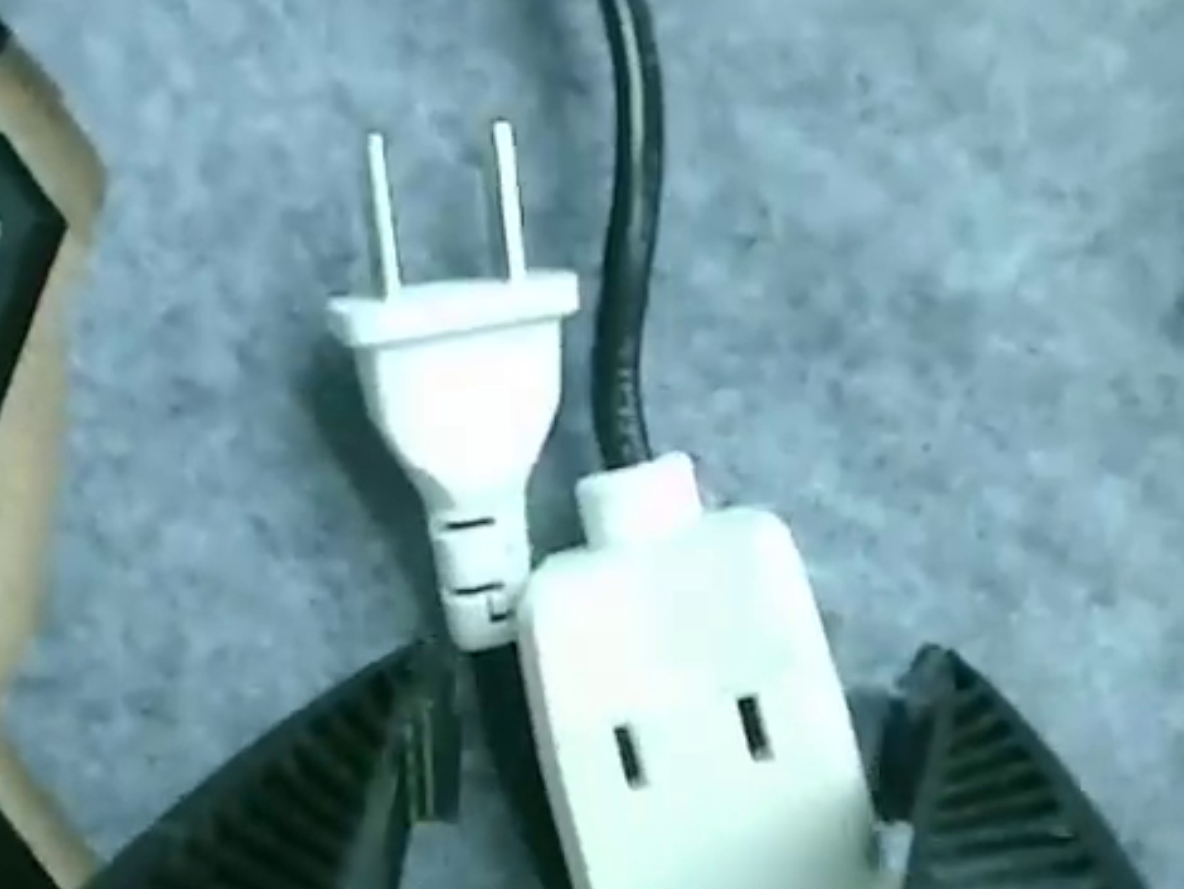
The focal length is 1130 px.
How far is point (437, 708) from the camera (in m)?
0.116
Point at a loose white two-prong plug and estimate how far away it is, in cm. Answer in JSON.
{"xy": [454, 358], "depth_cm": 11.3}
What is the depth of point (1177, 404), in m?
0.112
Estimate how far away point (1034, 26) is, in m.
0.110
